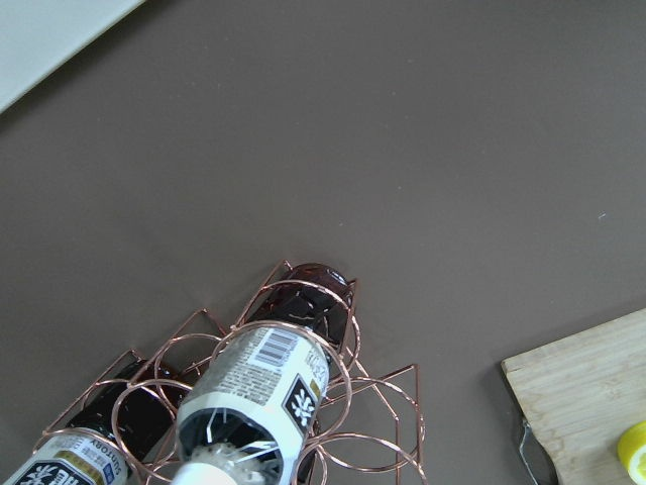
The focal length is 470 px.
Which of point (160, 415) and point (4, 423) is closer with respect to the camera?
point (160, 415)

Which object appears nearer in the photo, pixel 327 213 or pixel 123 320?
pixel 327 213

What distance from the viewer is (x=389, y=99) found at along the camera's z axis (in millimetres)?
326

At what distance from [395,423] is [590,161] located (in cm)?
27.6

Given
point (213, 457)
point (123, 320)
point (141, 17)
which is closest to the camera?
point (213, 457)

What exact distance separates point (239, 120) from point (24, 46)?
0.161 metres

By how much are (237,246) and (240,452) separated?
0.656 feet

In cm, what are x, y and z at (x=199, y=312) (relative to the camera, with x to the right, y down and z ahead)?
(-10.8, 6.2, 40.5)

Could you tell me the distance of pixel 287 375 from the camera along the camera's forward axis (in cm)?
23.7

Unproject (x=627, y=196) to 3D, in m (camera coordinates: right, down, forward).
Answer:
(0.219, -0.032, 0.336)

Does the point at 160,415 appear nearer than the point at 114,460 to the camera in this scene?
No

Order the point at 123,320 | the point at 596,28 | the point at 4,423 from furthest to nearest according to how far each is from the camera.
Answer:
the point at 4,423, the point at 123,320, the point at 596,28

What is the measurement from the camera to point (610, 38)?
0.984ft

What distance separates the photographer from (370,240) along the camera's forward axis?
36.7 centimetres

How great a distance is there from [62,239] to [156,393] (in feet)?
0.495

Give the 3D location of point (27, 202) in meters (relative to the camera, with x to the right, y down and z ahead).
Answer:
(-0.242, -0.031, 0.380)

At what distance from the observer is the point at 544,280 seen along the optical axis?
0.367m

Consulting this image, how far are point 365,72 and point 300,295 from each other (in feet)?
0.523

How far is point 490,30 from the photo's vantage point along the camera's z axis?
30.4 cm

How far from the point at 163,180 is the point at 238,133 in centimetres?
7.2

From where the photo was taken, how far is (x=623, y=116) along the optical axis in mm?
317

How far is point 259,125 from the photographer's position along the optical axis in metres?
0.340

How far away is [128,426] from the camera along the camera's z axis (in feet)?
1.163
